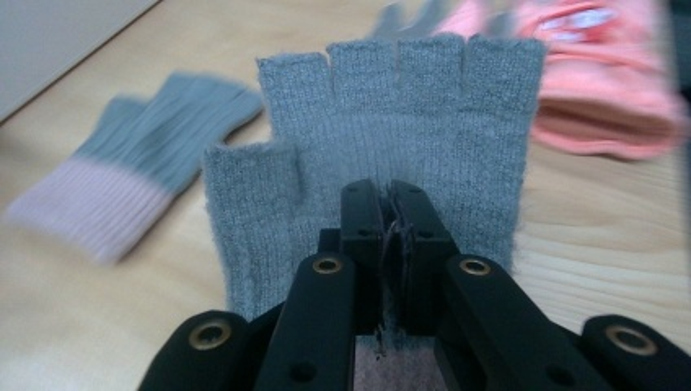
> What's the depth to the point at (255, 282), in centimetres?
approx. 10.0 cm
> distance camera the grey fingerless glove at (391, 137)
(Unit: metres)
approx. 0.114 m
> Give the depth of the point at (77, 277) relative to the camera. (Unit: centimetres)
approx. 20.4 cm
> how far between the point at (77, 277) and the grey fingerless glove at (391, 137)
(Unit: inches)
approx. 8.0 in
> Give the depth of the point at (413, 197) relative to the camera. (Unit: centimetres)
approx. 9.3 cm
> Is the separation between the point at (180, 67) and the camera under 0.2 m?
no
